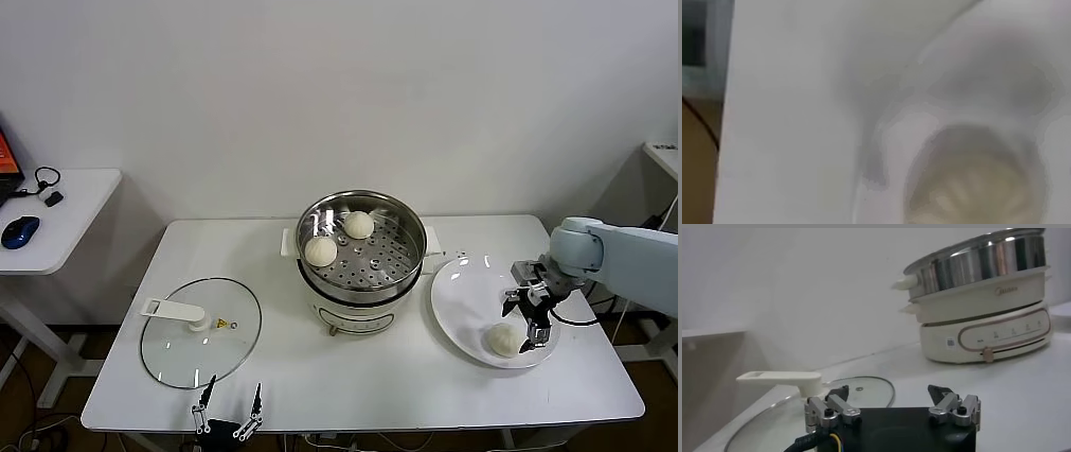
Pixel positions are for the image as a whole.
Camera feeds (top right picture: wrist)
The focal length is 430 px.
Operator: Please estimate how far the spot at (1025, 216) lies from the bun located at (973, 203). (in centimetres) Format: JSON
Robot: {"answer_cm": 3.4}
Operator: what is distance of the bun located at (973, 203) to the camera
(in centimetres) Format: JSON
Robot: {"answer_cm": 25.9}
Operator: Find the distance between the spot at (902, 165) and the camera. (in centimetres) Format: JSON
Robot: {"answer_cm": 26.3}
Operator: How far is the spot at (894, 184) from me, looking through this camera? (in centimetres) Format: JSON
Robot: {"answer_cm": 26.3}
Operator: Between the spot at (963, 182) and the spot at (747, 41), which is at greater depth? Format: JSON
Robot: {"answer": "spot at (747, 41)"}
